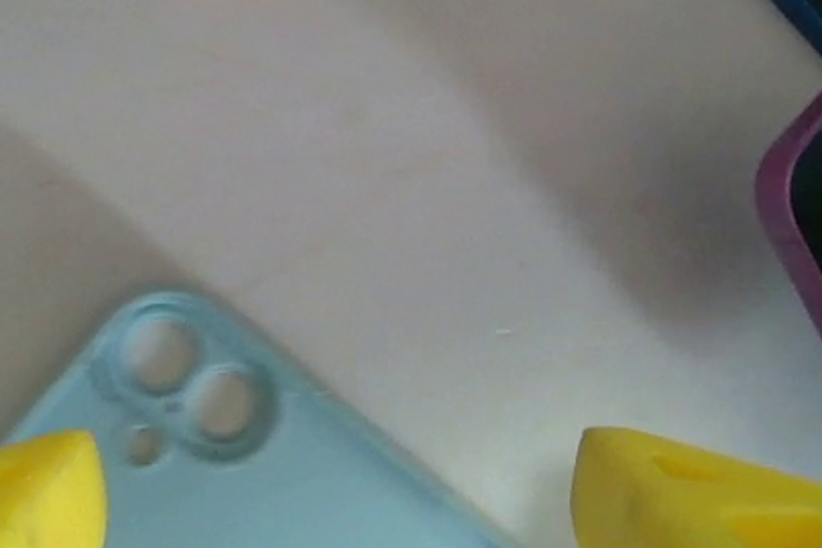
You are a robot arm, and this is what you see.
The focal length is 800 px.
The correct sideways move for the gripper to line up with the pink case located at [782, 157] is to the right.
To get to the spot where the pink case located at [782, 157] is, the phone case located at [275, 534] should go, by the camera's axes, 11 cm to the right, 8 cm up and 1 cm back.
